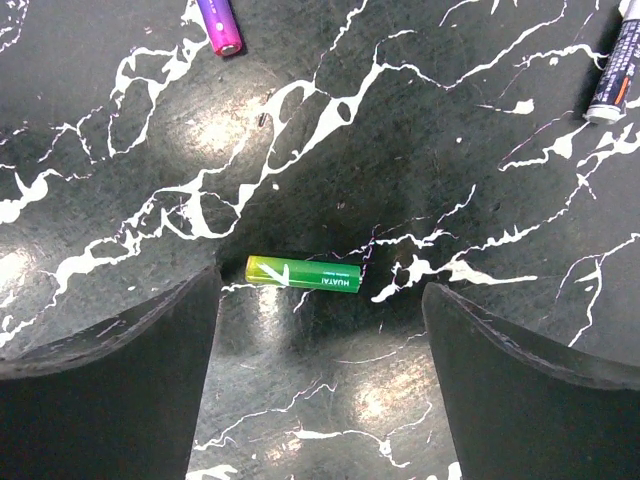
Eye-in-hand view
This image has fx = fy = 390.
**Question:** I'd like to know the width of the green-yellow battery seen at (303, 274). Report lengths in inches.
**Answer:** 0.4 inches.

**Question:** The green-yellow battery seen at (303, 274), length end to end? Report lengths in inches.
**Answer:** 1.7 inches.

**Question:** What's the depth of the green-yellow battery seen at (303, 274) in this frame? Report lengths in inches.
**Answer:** 5.7 inches.

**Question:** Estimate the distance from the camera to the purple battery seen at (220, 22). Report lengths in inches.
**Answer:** 5.2 inches.

